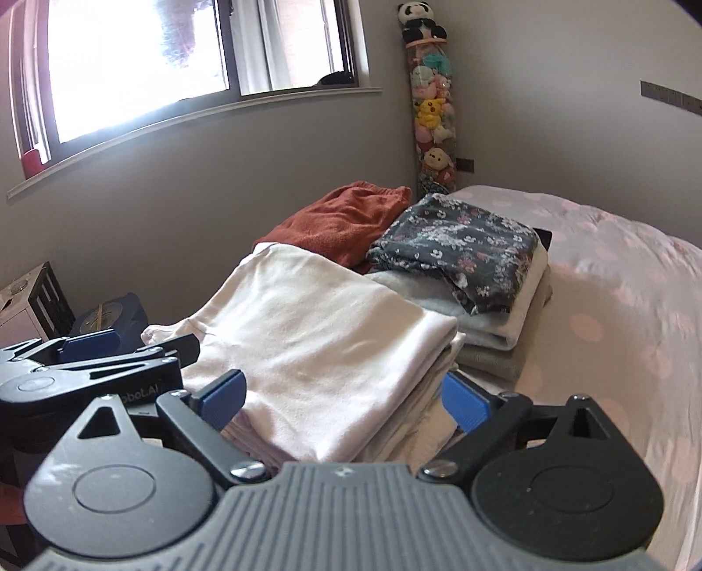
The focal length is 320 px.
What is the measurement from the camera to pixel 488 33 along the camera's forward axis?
1328mm

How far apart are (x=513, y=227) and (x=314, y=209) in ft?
1.24

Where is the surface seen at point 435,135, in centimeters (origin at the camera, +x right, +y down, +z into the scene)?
(55.9, -99.4, 181.3)

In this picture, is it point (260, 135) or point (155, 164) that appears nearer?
point (155, 164)

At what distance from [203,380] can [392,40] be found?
83.40 inches

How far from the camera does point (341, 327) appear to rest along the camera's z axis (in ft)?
1.04

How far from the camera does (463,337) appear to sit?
335 millimetres

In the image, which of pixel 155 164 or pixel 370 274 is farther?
pixel 155 164

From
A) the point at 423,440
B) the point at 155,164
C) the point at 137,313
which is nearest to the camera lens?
the point at 423,440

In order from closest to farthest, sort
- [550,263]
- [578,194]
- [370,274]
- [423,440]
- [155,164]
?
[423,440] < [370,274] < [550,263] < [155,164] < [578,194]

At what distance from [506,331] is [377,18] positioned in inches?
78.84

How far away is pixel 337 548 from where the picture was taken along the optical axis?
37 mm

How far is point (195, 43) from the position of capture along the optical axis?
1092 mm

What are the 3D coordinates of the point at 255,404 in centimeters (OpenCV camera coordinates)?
(-7.0, 8.4, 23.8)

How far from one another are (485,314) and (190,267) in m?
1.32

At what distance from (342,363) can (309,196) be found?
4.862 feet

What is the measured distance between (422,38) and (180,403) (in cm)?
217.2

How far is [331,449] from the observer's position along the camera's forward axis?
20.7 cm

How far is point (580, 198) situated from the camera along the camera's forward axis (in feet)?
4.73

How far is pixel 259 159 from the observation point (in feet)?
4.58

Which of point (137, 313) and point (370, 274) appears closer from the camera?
point (370, 274)

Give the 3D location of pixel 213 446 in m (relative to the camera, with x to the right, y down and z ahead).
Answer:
(-0.029, 0.034, 0.064)

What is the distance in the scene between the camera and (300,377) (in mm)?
278
